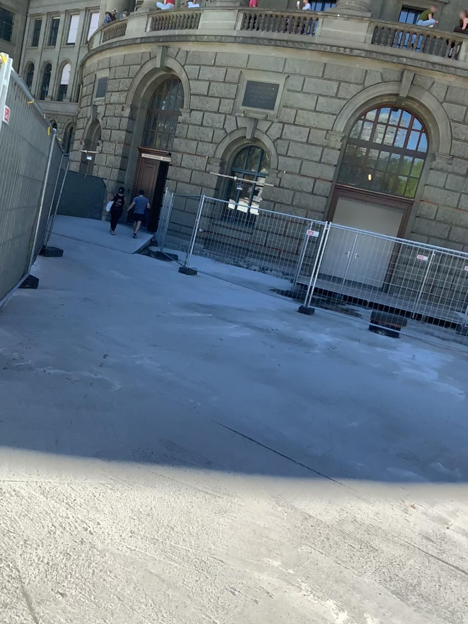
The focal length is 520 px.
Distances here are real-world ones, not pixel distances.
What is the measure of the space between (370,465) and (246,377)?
1.68m

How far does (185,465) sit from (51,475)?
747 mm

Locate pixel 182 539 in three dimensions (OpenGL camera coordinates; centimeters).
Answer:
(-23, -99, -226)

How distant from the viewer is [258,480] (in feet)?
9.75

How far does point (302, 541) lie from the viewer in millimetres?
2471

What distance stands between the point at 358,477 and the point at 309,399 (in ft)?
4.80

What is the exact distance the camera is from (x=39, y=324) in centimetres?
489

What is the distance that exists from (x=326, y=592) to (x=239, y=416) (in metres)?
1.82

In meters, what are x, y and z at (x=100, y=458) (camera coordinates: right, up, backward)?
(-0.71, -0.78, -2.76)

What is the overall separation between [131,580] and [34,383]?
1959mm

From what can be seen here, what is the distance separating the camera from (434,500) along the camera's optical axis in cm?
326

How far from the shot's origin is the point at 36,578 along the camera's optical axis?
183cm

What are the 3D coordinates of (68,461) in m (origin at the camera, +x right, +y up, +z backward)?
(-0.85, -0.76, -2.65)

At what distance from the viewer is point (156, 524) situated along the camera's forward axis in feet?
7.60

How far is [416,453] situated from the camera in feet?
13.2

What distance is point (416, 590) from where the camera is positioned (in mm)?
2316

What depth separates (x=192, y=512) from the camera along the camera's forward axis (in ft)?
8.17
